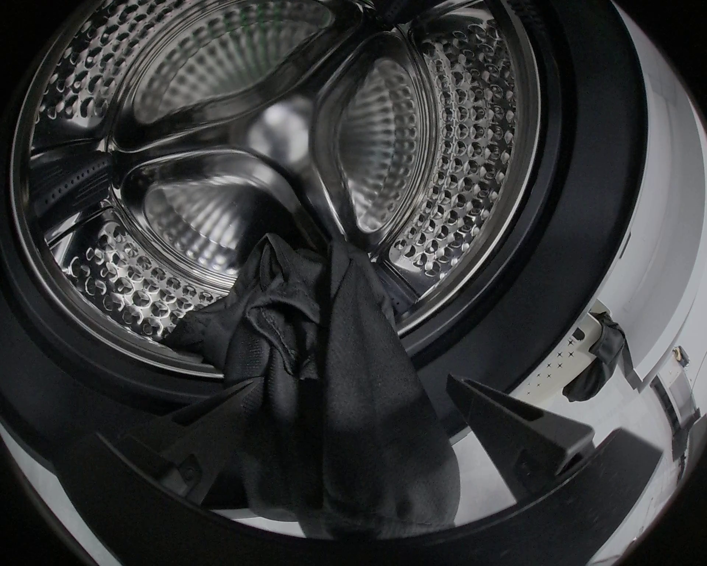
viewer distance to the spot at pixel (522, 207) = 0.104 metres
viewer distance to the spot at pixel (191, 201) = 0.203 metres
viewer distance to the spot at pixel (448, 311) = 0.134 metres
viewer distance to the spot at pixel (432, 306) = 0.145 metres
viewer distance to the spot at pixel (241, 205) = 0.239 metres
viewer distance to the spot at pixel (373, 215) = 0.339 metres
